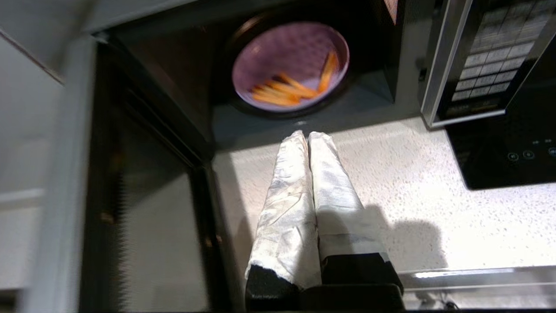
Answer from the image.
Operator: Find any keypad panel. Give the pixel, then the depth in cm. Answer n/a if you can't see it.
Robot: (485, 63), 33 centimeters
